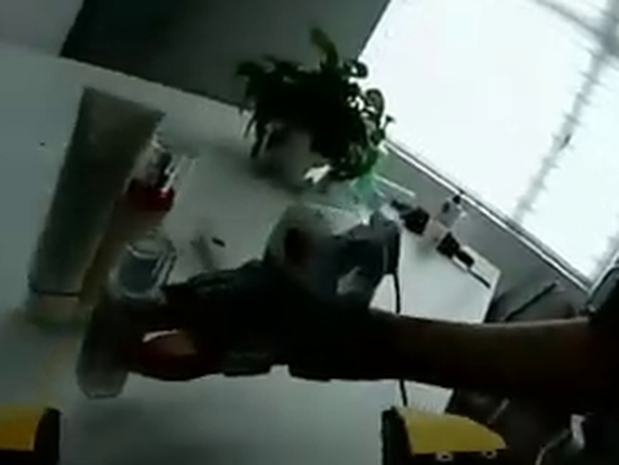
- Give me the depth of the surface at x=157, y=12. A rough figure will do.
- About 311 centimetres from the camera.
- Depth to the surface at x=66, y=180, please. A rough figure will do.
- Roughly 28 centimetres.
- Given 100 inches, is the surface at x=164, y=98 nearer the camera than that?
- yes
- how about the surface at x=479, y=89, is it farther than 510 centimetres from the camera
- no
